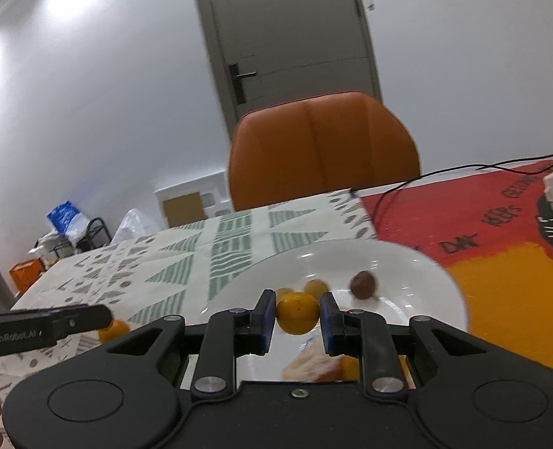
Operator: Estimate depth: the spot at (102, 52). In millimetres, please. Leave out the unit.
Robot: 1376
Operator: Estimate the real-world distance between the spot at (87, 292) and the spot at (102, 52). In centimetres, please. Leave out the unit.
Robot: 167.7
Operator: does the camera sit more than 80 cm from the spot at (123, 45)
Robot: Yes.
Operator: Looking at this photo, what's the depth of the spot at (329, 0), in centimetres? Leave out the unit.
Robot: 130.2
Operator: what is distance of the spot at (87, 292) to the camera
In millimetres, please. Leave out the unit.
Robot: 401
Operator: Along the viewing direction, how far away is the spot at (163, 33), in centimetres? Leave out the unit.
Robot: 136.5
